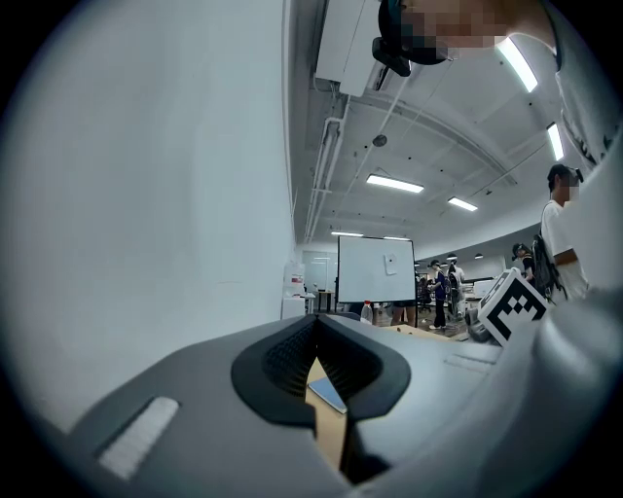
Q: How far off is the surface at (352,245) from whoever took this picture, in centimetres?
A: 190.4
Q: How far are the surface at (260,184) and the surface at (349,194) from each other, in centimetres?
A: 379.0
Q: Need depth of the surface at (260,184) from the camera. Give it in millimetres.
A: 631
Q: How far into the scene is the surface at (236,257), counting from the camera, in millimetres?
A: 445
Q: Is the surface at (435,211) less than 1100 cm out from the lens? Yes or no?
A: Yes.
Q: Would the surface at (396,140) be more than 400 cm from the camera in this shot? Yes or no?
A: No.
